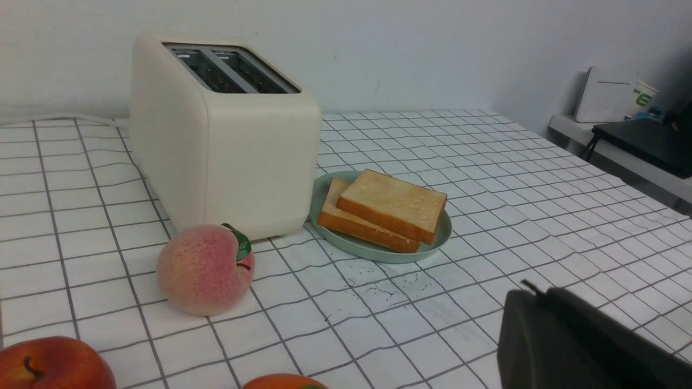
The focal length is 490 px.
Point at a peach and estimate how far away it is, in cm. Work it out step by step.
Location: (206, 269)
Edge pixels: (157, 270), (254, 270)
Apparent size = 254 − 157 = 97 px
Physical size ≈ 7.9 cm
Depth = focal length × physical size ÷ apparent size = 490 × 7.9 ÷ 97 = 39.9 cm
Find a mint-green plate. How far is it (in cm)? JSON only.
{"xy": [373, 249], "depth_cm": 55.4}
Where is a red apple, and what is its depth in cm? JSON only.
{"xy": [52, 365], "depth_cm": 26.5}
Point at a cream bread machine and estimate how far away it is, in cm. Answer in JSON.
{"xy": [227, 146], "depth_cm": 42.2}
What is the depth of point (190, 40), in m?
0.521
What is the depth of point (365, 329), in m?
0.461
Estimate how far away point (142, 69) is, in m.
0.501
